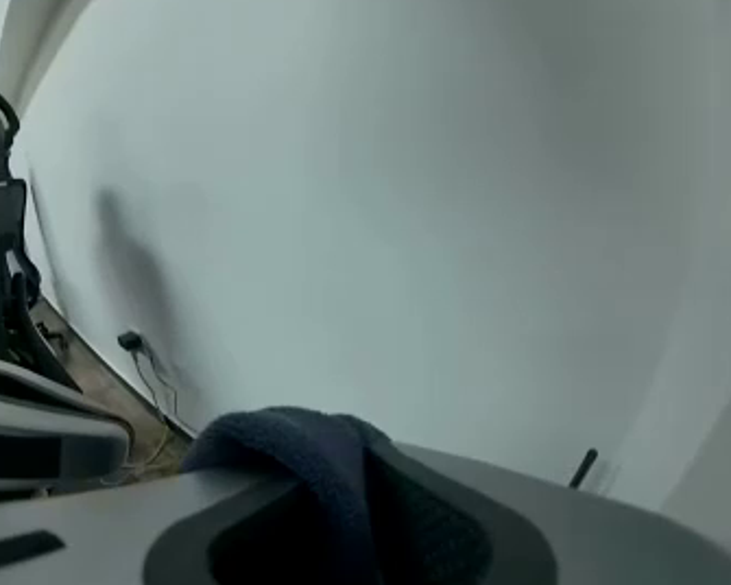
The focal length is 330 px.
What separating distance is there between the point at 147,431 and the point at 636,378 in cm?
133.4

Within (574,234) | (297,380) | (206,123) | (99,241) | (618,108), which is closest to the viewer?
(618,108)

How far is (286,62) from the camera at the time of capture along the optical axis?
0.31 m

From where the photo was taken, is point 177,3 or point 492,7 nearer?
point 492,7

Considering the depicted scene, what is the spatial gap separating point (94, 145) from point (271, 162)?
66.1 centimetres

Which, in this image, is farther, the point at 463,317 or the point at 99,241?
the point at 99,241

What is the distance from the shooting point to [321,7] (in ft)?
0.88

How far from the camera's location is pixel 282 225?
40.0 centimetres

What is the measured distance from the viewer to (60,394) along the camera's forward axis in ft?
0.43

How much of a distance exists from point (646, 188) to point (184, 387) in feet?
3.09

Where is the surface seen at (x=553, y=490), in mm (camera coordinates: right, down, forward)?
(46, 49, 69)

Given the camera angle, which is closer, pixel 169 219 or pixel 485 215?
pixel 485 215

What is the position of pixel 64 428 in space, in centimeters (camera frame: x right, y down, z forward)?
(-13.3, 6.2, 11.0)

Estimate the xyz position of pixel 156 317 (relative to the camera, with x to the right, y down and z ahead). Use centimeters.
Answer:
(-50.5, 6.4, 71.7)

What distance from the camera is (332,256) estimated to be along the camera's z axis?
1.244 ft

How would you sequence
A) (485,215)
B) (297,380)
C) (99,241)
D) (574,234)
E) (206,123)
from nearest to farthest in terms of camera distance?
(574,234), (485,215), (206,123), (297,380), (99,241)

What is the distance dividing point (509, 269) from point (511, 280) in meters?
0.01

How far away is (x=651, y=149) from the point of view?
0.619 ft

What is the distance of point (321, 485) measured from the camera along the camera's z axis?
0.258 ft

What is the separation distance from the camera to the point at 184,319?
0.63m

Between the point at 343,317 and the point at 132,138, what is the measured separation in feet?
1.85

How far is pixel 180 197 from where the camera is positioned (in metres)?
0.50

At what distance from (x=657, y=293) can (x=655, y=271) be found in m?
0.02
